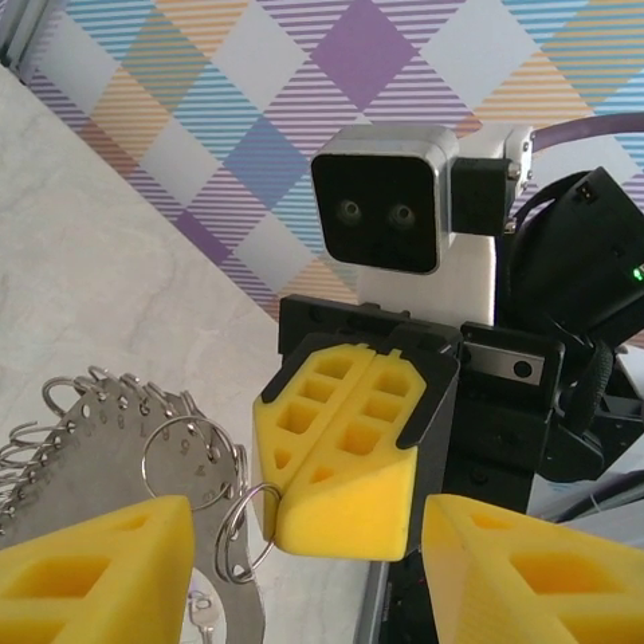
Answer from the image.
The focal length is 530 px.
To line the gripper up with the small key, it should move 3.1 inches to the left and 12.1 inches down.
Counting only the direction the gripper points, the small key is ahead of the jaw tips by 7.9 inches.
